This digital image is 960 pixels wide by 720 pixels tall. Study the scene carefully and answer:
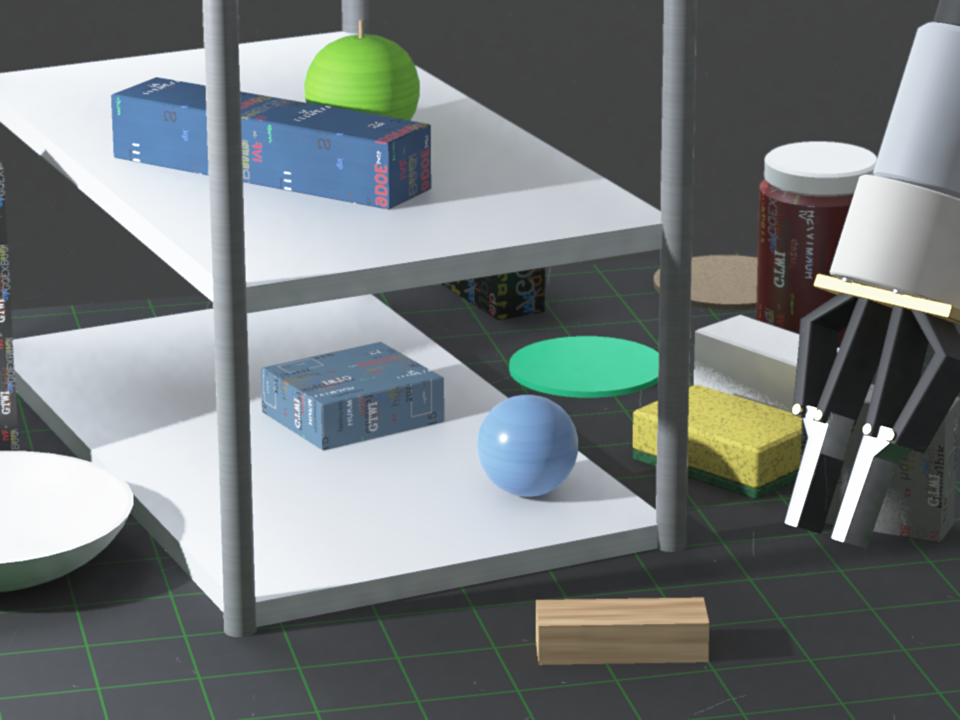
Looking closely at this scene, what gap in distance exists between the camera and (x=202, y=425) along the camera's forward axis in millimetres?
1972

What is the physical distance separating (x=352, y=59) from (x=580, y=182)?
0.150 metres

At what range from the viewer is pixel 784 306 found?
2104 mm

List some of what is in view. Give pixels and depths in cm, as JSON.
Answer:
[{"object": "box", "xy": [278, 143], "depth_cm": 181.9}, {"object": "sponge", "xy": [730, 442], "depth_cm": 190.2}]

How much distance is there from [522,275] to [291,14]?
3184 mm

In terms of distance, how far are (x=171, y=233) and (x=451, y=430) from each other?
0.274 meters

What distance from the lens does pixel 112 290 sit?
160.31 inches

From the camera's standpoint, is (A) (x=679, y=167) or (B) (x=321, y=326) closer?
(A) (x=679, y=167)

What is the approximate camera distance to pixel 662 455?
1815 mm

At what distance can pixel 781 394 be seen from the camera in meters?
1.972

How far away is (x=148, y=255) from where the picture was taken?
165.17 inches

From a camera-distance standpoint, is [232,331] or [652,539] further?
[652,539]

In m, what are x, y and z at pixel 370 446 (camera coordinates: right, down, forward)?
(-0.064, 0.050, 1.940)

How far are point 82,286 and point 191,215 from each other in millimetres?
2324

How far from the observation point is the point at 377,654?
67.40 inches

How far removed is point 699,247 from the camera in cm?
421.7

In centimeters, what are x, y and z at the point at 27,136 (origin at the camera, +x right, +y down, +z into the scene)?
(-26.5, -13.1, 195.8)
